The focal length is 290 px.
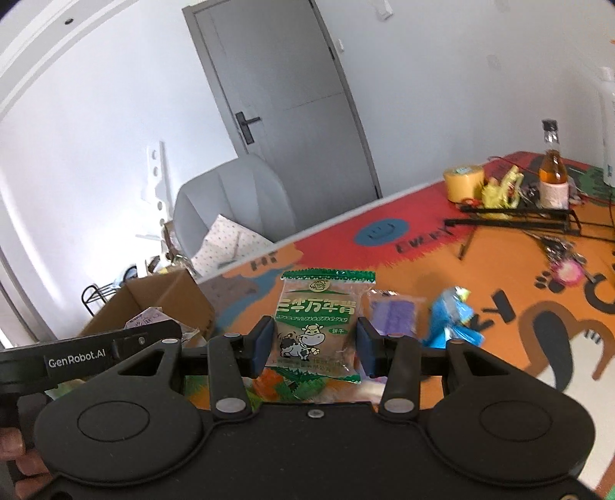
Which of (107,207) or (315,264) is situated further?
(107,207)

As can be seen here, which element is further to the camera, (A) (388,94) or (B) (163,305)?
(A) (388,94)

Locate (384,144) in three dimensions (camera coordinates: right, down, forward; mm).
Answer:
(421, -683, 1661)

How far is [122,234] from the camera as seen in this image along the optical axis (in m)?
1.766

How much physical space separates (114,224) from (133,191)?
30.1cm

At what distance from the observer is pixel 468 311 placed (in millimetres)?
233

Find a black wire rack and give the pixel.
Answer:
(515,219)

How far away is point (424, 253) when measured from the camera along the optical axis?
37.9 cm

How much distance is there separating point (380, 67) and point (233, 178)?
0.935 metres

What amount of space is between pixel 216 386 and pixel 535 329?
274 mm

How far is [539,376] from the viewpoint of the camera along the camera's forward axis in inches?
6.58

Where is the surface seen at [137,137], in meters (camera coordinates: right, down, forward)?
(-1.208, -0.791, 1.553)

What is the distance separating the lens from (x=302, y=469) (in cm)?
3.9

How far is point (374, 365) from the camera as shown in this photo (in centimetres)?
9.1

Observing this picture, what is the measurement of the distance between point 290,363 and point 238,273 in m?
0.425

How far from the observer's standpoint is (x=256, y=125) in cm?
173.1

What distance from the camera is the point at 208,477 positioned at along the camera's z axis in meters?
0.035

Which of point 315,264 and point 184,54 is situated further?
point 184,54

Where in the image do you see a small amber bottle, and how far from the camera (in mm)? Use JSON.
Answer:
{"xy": [552, 179], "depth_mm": 311}
